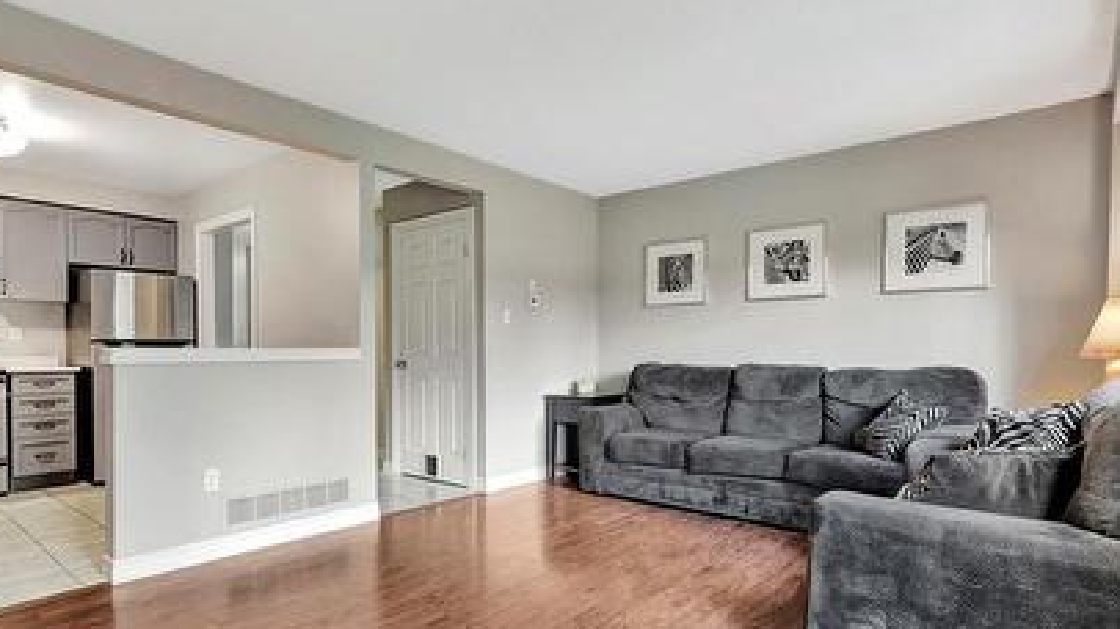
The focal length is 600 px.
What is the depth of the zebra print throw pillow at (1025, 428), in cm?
195.3
